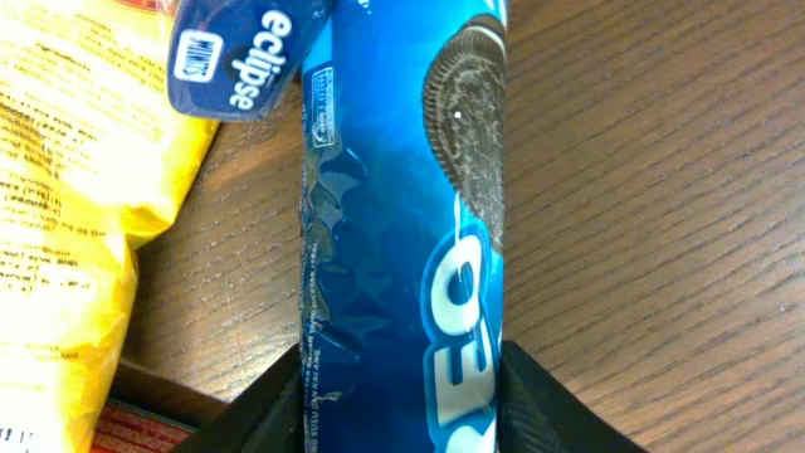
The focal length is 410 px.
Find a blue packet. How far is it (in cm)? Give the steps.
Position in the image: (400, 209)
Opposite edges: (302, 225), (502, 227)
Size in the image = sqrt((502 - 302)^2 + (227 - 225)^2) = 200 px
Actual size ≈ 3.9 cm
Depth = focal length * actual size / size in the image = 410 * 3.9 / 200 = 8.0 cm
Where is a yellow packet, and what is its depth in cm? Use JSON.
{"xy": [102, 152], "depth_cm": 8.7}
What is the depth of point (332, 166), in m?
0.076
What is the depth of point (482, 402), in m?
0.076
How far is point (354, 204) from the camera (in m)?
0.075
